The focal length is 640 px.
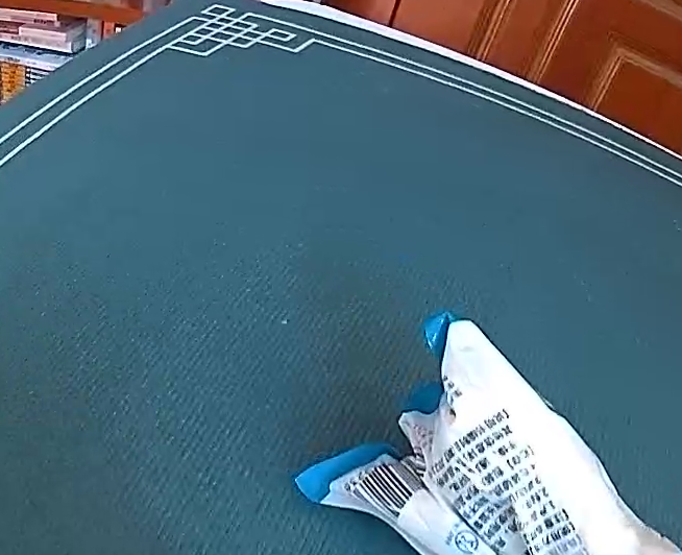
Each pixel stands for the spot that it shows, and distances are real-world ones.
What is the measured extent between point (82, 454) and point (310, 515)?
2.76 inches

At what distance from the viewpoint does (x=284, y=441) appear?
0.18 meters

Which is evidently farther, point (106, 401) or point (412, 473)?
point (106, 401)

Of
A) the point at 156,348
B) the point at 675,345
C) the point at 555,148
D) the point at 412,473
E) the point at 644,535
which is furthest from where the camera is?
the point at 555,148

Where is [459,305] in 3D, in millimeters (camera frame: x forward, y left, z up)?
(235, -44, -10)

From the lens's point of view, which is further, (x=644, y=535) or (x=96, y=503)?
(x=96, y=503)

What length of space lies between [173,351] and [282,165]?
11.1 cm

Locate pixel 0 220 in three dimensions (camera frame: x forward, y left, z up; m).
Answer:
(0.240, 0.142, 0.031)

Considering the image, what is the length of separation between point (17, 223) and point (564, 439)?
0.22 m

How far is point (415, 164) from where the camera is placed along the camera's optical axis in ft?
0.99

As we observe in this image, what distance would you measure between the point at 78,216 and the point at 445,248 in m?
0.15

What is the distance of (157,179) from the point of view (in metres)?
0.27

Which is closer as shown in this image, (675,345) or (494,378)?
(494,378)

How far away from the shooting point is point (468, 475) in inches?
5.34

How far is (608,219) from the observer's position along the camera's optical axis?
0.978ft

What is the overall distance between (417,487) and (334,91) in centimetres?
24.8

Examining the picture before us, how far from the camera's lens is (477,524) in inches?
5.35

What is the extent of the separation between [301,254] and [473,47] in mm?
736

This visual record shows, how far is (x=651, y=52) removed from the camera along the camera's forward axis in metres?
0.77

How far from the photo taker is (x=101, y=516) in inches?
6.30

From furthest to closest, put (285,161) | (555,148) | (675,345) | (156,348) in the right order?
(555,148)
(285,161)
(675,345)
(156,348)

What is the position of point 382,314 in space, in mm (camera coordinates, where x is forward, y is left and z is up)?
(226, -15, -13)

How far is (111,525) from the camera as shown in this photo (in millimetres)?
158
